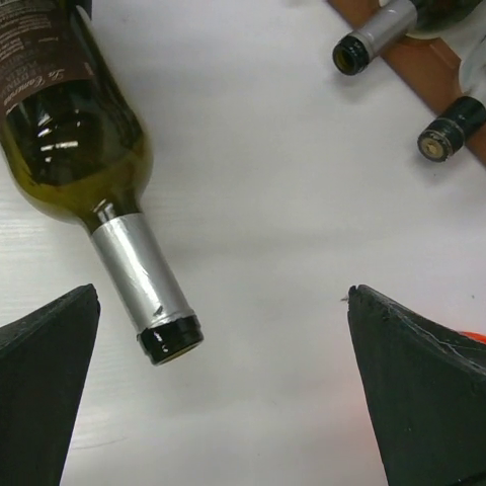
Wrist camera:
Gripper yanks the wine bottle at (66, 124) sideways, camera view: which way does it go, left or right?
Right.

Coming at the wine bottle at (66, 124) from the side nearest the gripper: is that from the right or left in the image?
Right.

